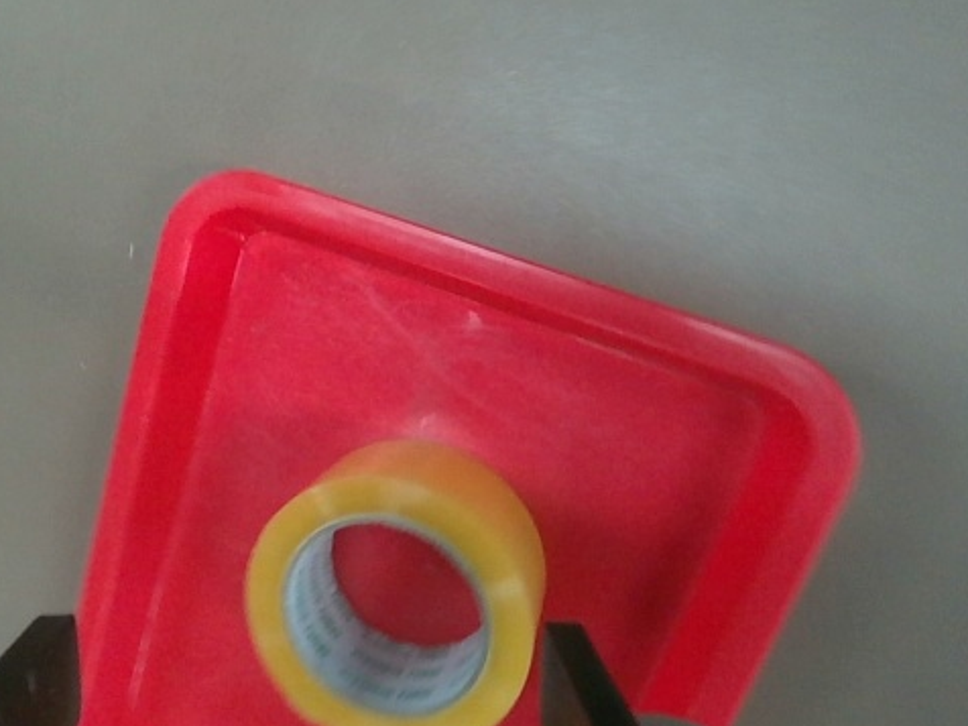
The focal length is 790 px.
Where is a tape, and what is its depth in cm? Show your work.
Pixel: (393, 696)
Opposite edges: (247, 598), (541, 598)
Span in pixels = 541 - 247 = 294 px
Real span ~ 11.3 cm
Depth = focal length * real span / span in pixels = 790 * 11.3 / 294 = 30.4 cm
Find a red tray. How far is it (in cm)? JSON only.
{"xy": [678, 452], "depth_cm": 30.0}
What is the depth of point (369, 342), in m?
0.33
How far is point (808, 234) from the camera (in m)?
0.27
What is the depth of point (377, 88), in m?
0.31
